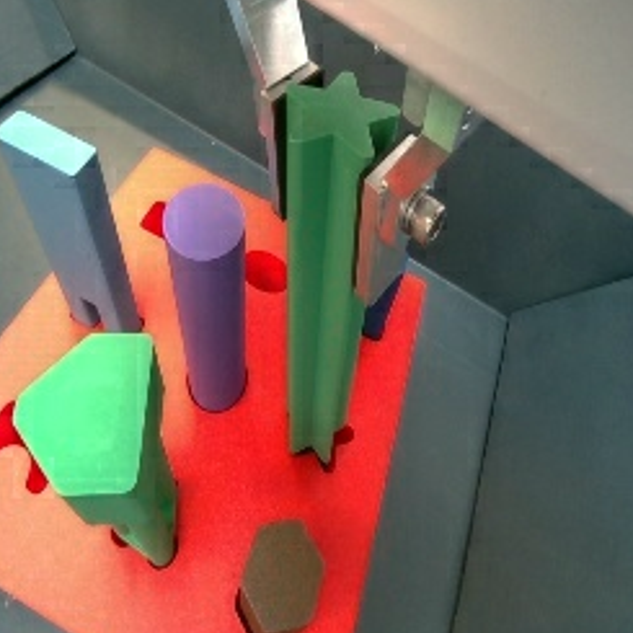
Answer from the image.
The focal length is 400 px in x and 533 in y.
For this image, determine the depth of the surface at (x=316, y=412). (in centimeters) That's 20.3 centimeters.
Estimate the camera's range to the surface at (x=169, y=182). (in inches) That's 12.0 inches.
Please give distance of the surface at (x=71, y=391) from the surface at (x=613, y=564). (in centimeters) It's about 26.1 centimeters.
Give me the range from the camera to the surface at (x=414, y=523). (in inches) Close to 10.7 inches.
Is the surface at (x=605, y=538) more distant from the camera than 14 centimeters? yes
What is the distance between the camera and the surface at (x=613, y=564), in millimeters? The surface at (x=613, y=564) sits about 212 millimeters away.
